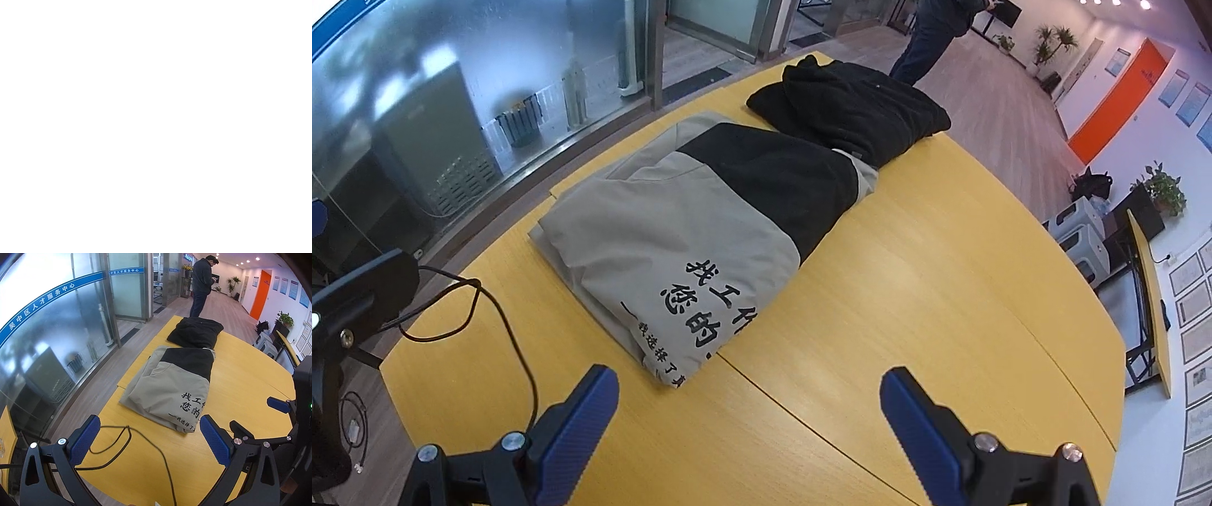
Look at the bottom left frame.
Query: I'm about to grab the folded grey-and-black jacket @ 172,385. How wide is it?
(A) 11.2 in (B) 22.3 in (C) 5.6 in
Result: (A)
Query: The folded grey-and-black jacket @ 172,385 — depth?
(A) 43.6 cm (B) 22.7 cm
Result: (A)
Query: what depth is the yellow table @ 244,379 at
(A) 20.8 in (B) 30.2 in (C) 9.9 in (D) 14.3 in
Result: (A)
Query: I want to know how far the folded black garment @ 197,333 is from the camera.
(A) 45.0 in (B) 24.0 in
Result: (B)
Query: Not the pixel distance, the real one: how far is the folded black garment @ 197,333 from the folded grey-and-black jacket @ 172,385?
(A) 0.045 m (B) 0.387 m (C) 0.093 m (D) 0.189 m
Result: (B)
